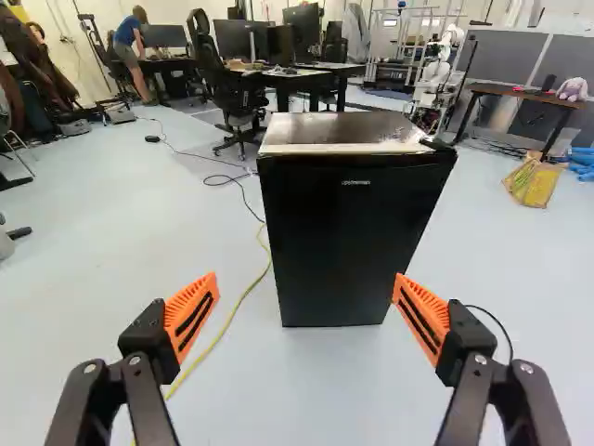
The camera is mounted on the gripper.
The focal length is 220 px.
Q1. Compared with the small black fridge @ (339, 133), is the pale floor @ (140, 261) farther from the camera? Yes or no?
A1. yes

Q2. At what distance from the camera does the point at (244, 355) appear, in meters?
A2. approx. 0.91 m

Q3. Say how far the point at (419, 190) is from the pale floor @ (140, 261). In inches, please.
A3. approx. 59 in

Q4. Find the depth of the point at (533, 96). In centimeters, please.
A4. approx. 210 cm

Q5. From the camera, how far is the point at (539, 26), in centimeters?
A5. approx. 258 cm

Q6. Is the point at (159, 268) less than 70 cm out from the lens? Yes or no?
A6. no

